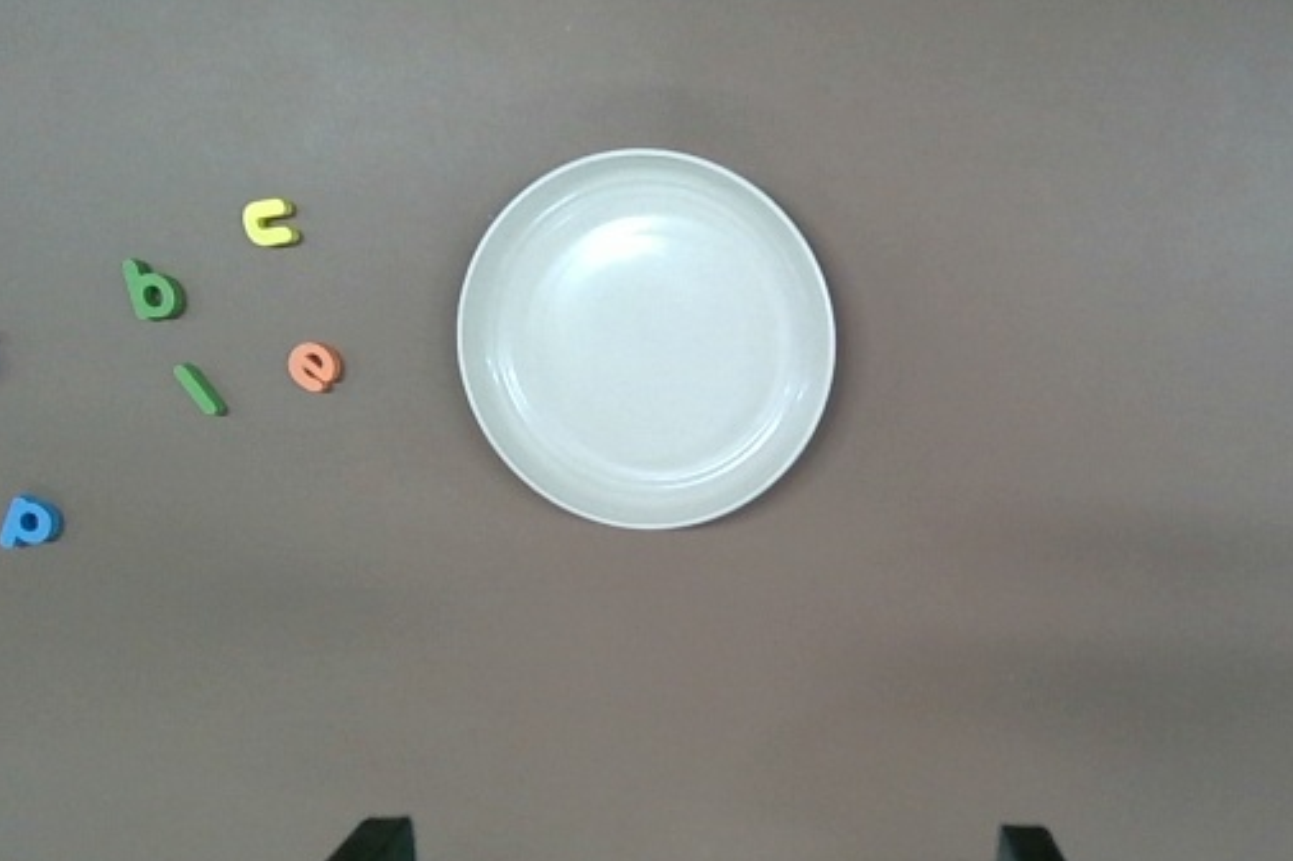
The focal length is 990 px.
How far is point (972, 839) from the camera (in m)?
0.604
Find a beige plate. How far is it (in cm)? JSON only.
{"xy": [647, 338], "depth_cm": 53.9}
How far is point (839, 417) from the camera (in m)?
0.551
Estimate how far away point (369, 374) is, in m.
0.552
